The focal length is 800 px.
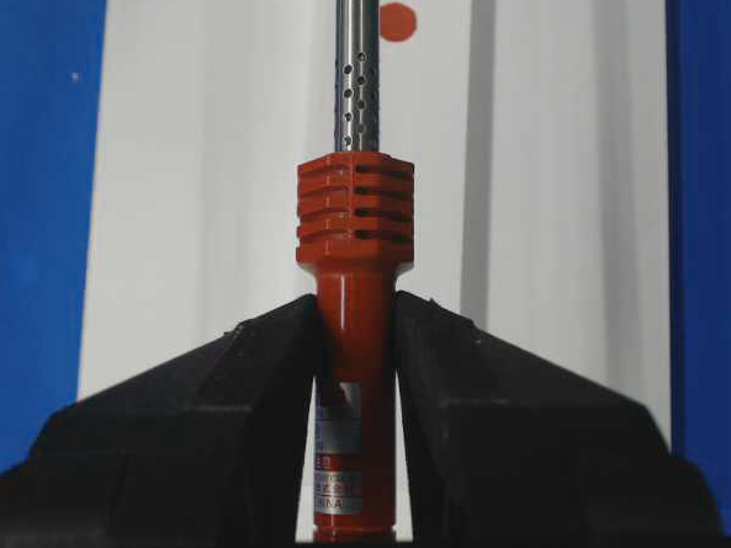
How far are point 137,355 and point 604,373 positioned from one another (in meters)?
0.178

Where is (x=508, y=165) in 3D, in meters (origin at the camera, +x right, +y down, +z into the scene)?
(0.057, -0.043, 0.319)

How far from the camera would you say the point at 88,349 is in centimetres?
30.2

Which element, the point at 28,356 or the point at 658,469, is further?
the point at 28,356

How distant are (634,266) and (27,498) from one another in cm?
28.0

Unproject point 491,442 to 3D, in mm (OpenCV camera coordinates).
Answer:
(13, 17, 80)

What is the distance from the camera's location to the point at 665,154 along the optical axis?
0.323 meters

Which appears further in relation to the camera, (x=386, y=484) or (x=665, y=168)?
(x=665, y=168)

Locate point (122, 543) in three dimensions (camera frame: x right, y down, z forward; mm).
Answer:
(-20, 23, 67)

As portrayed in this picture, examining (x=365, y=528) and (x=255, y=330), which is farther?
(x=365, y=528)

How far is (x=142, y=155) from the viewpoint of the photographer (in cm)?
31.4

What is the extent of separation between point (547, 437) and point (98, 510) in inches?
1.71

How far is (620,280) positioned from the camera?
1.031ft

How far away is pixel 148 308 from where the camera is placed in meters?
0.305

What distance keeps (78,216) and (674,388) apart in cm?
24.1

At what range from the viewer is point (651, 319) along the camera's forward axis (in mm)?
312

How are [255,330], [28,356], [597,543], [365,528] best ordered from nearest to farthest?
[597,543]
[255,330]
[365,528]
[28,356]

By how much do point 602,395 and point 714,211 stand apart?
26.1 centimetres

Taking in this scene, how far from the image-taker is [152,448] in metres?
0.078

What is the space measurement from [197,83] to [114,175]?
49 mm

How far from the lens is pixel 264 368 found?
102mm

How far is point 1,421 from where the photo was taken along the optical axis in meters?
0.299

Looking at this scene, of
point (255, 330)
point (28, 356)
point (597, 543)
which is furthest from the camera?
point (28, 356)
